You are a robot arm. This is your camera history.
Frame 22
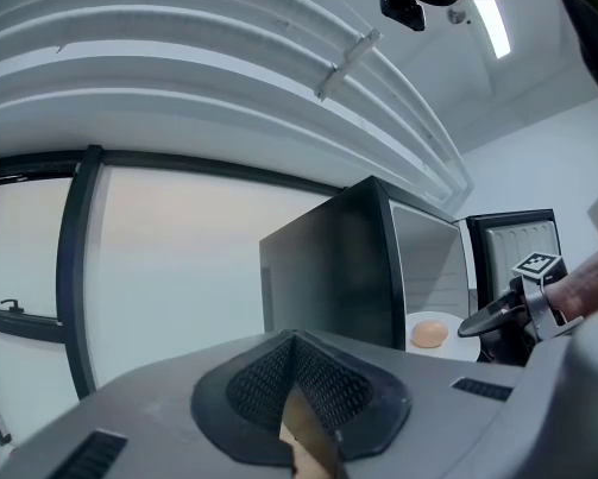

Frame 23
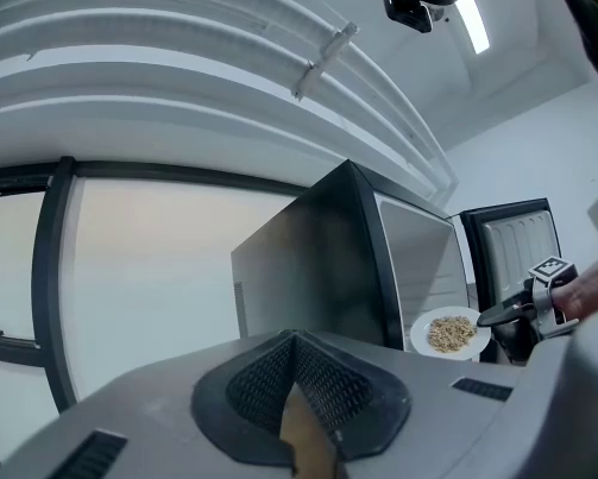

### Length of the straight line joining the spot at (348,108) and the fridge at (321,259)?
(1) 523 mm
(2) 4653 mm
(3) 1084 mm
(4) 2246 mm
3

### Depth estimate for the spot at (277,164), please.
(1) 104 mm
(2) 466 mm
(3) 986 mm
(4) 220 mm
3

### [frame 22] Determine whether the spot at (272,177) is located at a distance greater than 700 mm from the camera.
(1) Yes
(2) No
1

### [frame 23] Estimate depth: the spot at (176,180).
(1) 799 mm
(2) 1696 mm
1

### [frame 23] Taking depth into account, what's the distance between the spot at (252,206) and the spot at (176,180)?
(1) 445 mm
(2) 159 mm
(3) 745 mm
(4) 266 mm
1

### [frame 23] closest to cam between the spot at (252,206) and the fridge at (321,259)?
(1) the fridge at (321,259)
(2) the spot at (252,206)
1

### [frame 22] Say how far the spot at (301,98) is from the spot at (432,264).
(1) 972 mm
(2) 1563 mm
1

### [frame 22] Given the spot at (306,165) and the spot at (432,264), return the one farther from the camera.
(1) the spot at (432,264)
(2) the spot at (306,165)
2

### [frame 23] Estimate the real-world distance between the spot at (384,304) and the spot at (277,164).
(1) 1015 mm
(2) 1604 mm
1

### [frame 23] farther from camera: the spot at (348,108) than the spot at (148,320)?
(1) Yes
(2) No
1

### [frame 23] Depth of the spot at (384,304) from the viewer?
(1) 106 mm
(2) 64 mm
1

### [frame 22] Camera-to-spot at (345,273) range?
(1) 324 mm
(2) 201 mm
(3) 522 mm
2

